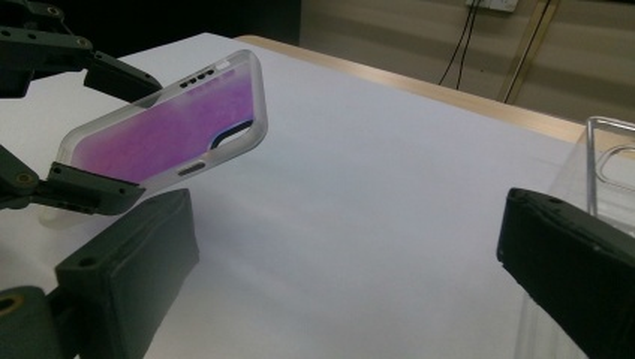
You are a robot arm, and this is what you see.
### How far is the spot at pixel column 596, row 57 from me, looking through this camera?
From where the picture was taken, the spot at pixel column 596, row 57 is about 1.125 meters away.

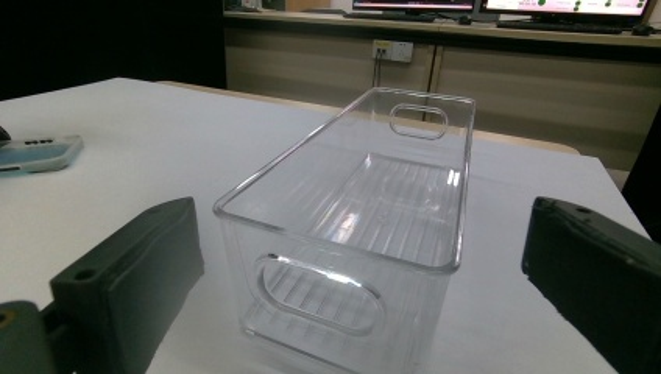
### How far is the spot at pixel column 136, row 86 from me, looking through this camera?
From where the picture was taken, the spot at pixel column 136, row 86 is about 0.602 meters away.

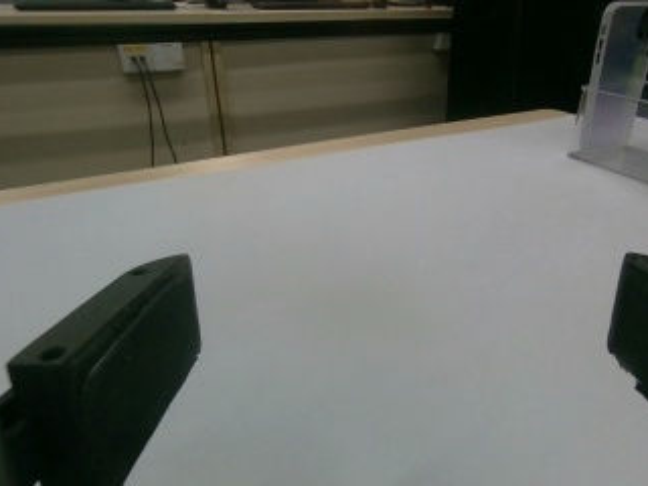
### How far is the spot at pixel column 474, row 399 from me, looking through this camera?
From where the picture was taken, the spot at pixel column 474, row 399 is about 0.192 meters away.

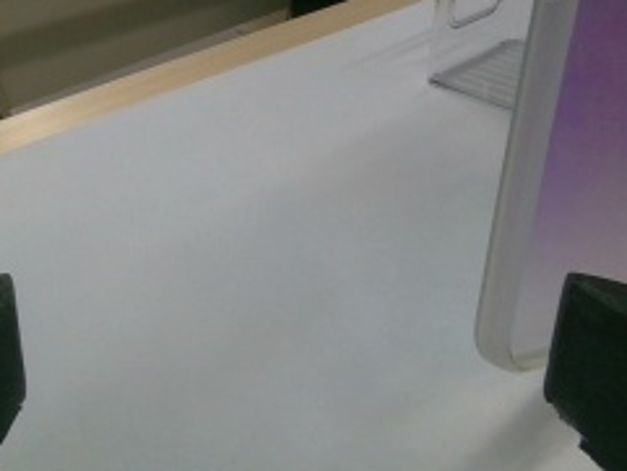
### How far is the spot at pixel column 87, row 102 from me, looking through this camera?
From where the picture was taken, the spot at pixel column 87, row 102 is about 0.434 meters away.

